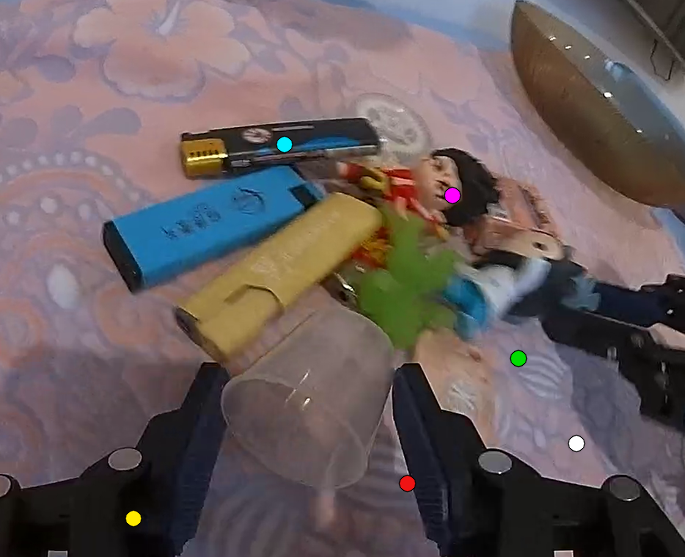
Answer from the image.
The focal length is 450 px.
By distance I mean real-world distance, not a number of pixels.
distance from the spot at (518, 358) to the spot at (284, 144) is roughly 13.4 centimeters
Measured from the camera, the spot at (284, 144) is 17.0 centimeters away.
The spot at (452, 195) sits 17.5 centimeters from the camera.
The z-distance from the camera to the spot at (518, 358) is 18.6 centimeters.
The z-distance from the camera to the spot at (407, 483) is 13.3 centimeters.
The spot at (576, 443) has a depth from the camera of 17.4 centimeters.
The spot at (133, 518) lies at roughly 6.3 centimeters from the camera.
